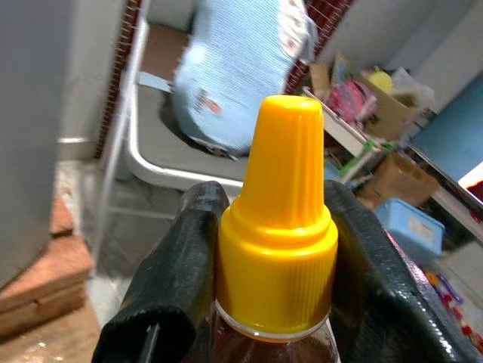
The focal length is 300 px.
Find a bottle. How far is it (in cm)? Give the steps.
Position in the image: (275, 228)
Edge pixels: (219, 229), (336, 229)
Size in pixels = 336 − 219 = 117 px
Physical size ≈ 2.7 cm
Distance = focal length × physical size / size in pixels = 300 × 2.7 / 117 = 6.9 cm
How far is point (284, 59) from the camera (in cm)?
76.5
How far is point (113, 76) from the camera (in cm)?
87.8
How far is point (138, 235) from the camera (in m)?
0.944
